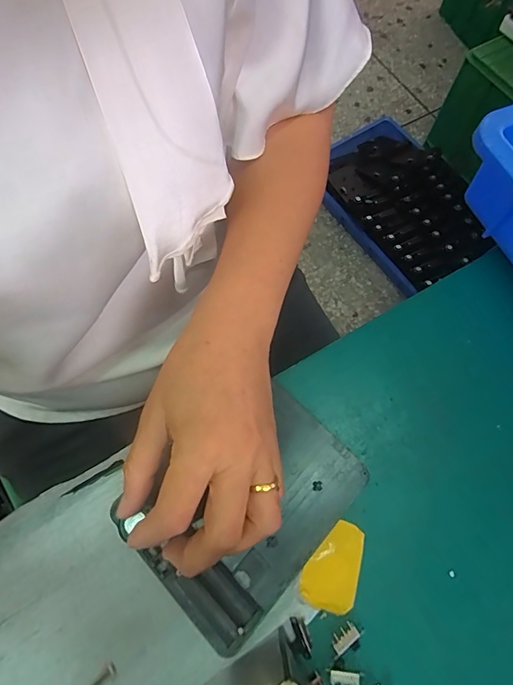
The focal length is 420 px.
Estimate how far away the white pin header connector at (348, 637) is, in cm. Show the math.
Edge pixels: (334, 656), (361, 629)
Real span ≈ 2.2 cm
Span in the image = √((361 - 334)² + (656 - 629)²) = 38 px
Depth = focal length · real span / span in the image = 420 · 2.2 / 38 = 24.3 cm
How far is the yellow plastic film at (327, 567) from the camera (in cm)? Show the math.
Edge pixels: (341, 520), (322, 611)
Real span ≈ 5.7 cm
Span in the image = √((341 - 322)² + (611 - 520)²) = 93 px
Depth = focal length · real span / span in the image = 420 · 5.7 / 93 = 25.7 cm
